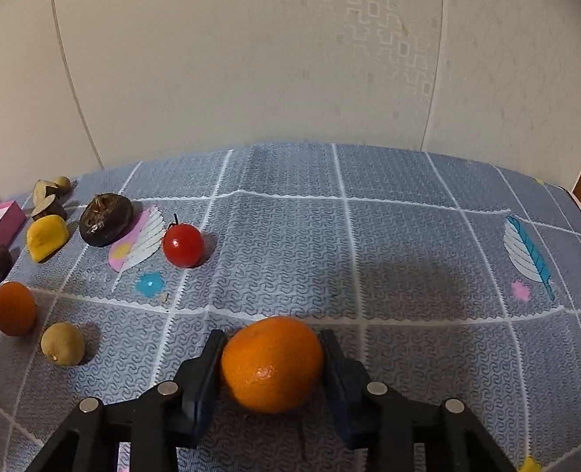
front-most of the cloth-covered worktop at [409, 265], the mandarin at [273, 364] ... The mandarin.
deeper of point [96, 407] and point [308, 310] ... Point [308, 310].
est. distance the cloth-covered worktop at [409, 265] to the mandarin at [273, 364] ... 4.6 in.
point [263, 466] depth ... 3.3 in.
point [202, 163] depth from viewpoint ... 10.0 in.
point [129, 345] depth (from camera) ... 4.8 in.
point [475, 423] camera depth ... 2.0 in.
